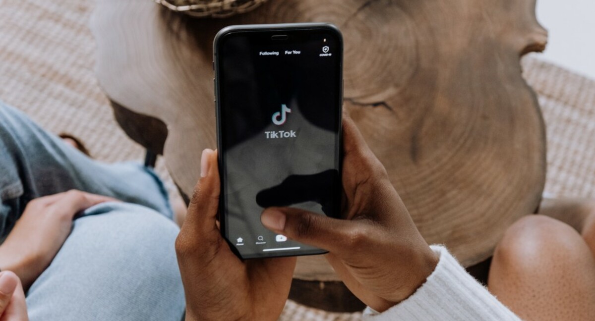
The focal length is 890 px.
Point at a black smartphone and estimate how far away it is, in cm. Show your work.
Position in the image: (277, 128)
Opposite edges: (268, 256), (285, 25)
Span in pixels = √((285 − 268)² + (256 − 25)²) = 232 px
Real span ≈ 14.2 cm
Depth = focal length × real span / span in pixels = 890 × 14.2 / 232 = 54.5 cm
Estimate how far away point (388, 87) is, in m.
0.719
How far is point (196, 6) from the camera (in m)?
0.700
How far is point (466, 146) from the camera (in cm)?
70.3
